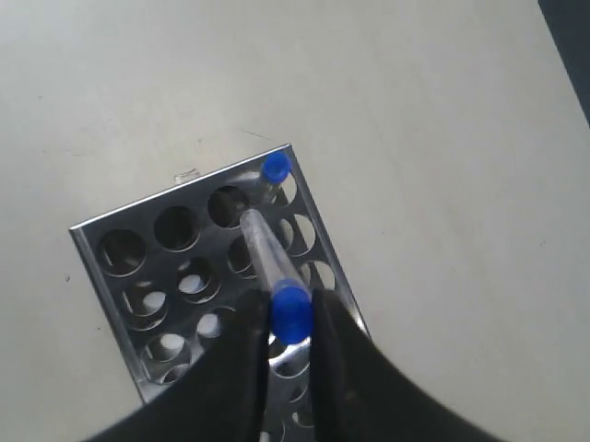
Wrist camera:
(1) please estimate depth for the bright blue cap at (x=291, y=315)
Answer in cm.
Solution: 11.5 centimeters
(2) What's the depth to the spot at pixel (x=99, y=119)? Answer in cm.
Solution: 28.6 centimeters
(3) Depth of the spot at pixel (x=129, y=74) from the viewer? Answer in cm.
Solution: 29.4 centimeters
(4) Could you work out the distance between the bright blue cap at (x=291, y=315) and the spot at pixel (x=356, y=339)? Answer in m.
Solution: 0.028 meters
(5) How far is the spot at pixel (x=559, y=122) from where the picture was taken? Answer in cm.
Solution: 39.3 centimeters
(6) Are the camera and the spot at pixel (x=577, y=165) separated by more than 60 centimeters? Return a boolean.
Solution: false
